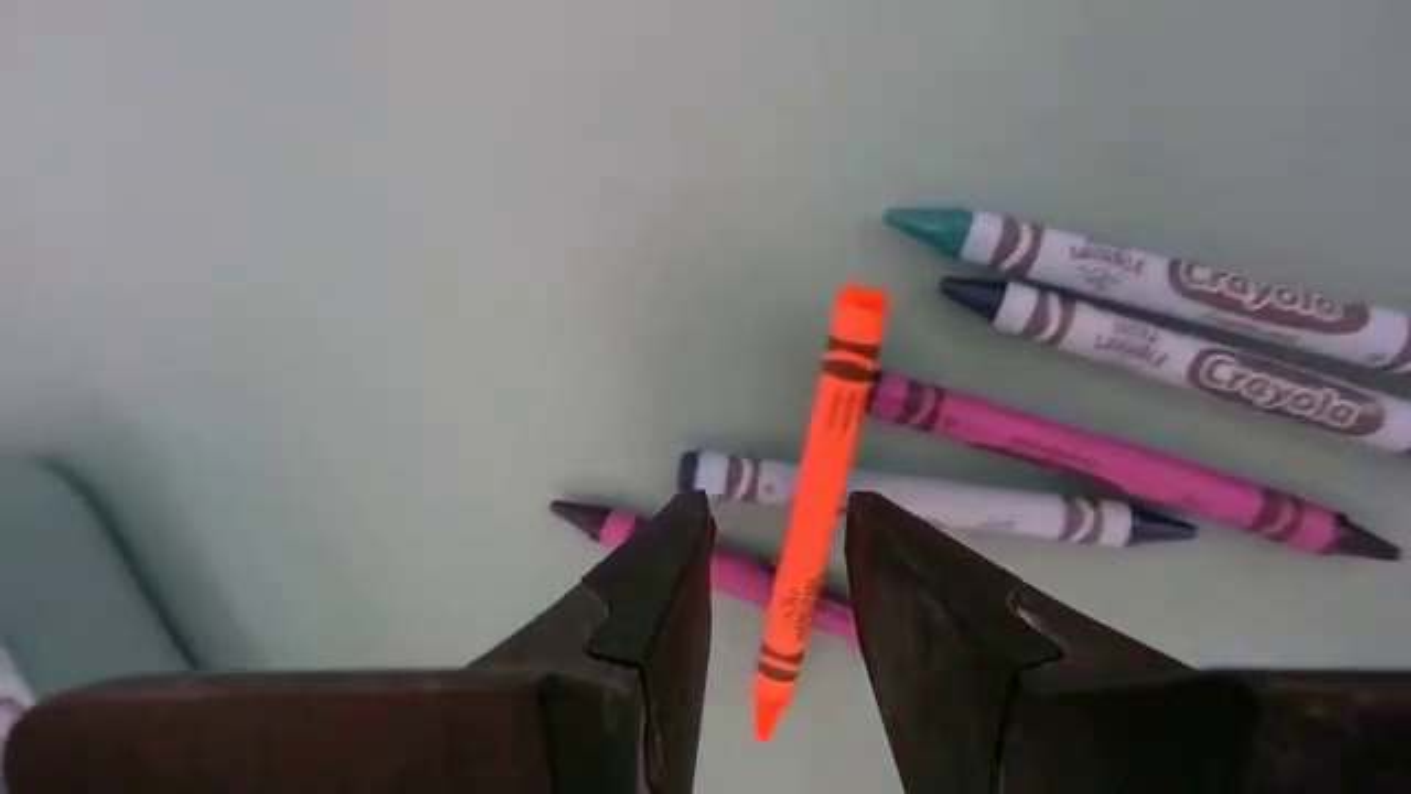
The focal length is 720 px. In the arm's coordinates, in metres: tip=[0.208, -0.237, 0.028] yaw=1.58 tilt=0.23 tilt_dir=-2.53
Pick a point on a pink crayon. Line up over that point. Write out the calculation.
Pink crayon: pixel (1059, 444)
Where the gripper would land: (784, 482)
Error right in the picture: about 0.048 m
Error up in the picture: about 0.009 m
Picture right, in the arm's axes = (cos(yaw), sin(yaw)) = (cos(1.58), sin(1.58)) = (-0.009, 1.000)
Picture up, in the arm's axes = (-sin(yaw), cos(yaw)) = (-1.000, -0.009)
Move = error right * picture right + error up * picture up = 0.048 * (-0.009, 1.000) + 0.009 * (-1.000, -0.009) = (-0.009, 0.048) m
Target = tip + move = (0.208, -0.237) + (-0.009, 0.048) = (0.199, -0.189) m
Distance to move = sqrt((-0.009)^2 + 0.048^2) = 0.049 m
Lined up already (within 0.02 m)? 0.049 >= 0.02, so no
